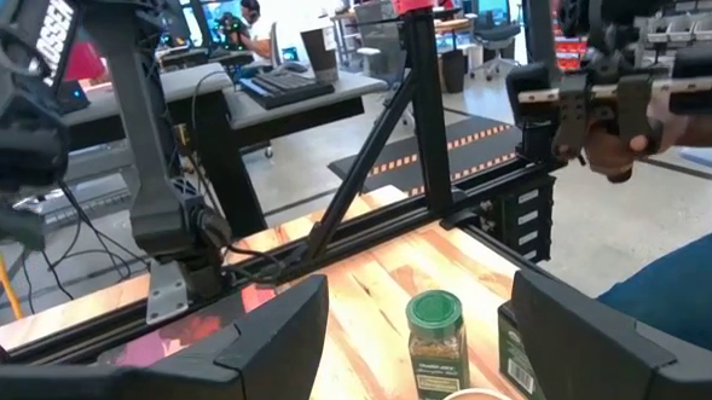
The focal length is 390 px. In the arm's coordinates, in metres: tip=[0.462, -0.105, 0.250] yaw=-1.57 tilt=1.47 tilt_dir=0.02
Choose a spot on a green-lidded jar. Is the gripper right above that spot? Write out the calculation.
Green-lidded jar: at (436, 345)
Spot straight below the gripper: below the image
Gap right in the image ~ -0.004 m
Gap up in the image ~ 0.142 m
Image right, in the arm's axes = (cos(yaw), sin(yaw)) = (cos(-1.57), sin(-1.57)) = (0.001, -1.000)
Image up, in the arm's axes = (-sin(yaw), cos(yaw)) = (1.000, 0.001)
Move = gap right * image right + gap up * image up = -0.004 * (0.001, -1.000) + 0.142 * (1.000, 0.001) = (0.142, 0.004) m
Target = tip + move = (0.462, -0.105) + (0.142, 0.004) = (0.604, -0.101) m
Length of the move = sqrt(0.142**2 + 0.004**2) = 0.142 m
Lined up (within 0.02 m)? 0.142 >= 0.02, so no
